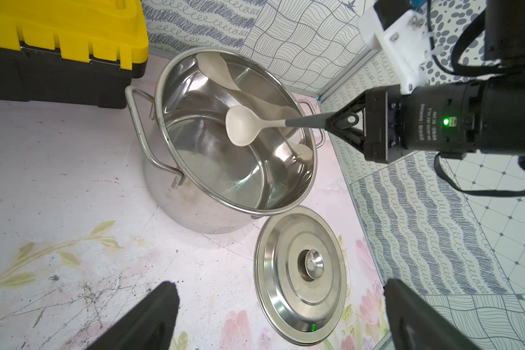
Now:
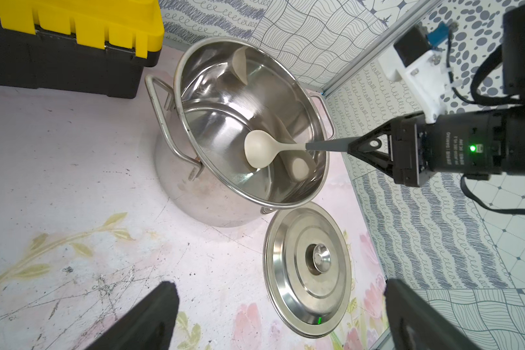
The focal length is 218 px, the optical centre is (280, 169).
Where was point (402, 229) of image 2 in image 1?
[399, 233]
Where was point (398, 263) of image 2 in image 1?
[396, 269]
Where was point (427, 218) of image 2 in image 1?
[424, 222]
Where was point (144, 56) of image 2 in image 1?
[129, 68]
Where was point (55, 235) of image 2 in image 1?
[42, 243]
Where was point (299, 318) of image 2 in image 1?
[291, 325]
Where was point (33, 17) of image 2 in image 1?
[18, 34]
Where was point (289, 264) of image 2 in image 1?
[281, 270]
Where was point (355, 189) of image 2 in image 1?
[352, 194]
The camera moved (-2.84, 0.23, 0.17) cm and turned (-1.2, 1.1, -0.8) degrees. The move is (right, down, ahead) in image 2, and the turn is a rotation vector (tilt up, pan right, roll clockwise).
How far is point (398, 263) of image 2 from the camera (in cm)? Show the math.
In image 1: (396, 269)
Lens distortion: small, but non-square pixels can throw off triangulation
Depth ≈ 69.1 cm
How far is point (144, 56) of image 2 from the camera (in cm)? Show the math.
In image 1: (129, 68)
Lens distortion: small, but non-square pixels can throw off triangulation
Depth ≈ 27.8 cm
